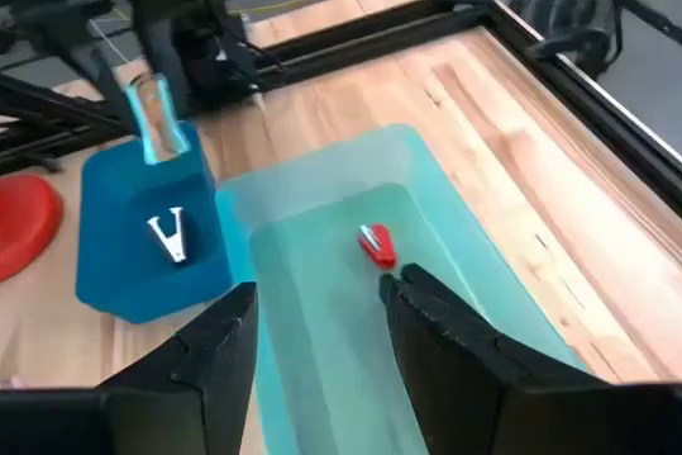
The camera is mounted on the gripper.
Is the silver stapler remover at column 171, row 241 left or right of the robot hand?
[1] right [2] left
2
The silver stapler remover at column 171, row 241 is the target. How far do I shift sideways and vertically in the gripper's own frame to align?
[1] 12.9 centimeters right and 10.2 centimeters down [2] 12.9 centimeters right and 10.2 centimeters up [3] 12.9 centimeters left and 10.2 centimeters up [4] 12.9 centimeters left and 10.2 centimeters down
4
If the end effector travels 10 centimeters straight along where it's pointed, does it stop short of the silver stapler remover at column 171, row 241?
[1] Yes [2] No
1
